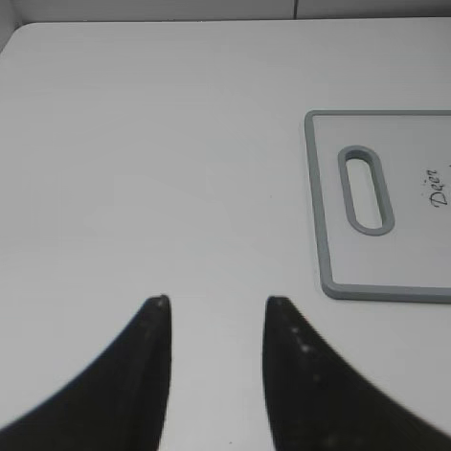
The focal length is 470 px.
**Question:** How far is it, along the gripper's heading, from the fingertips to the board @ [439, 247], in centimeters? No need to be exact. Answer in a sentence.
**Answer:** The fingertips would come level with the board @ [439, 247] after a forward move of 26 centimeters.

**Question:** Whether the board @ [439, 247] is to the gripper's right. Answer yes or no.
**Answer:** Yes

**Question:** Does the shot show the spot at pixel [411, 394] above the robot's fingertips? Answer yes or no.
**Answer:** No.

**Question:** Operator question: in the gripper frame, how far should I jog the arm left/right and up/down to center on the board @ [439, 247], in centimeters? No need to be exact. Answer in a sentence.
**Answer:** The in-plane displacement from the gripper axis to the board @ [439, 247] amounts to 19 centimeters to the right and 10 centimeters down.

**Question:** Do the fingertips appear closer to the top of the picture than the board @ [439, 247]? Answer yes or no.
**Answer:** No.

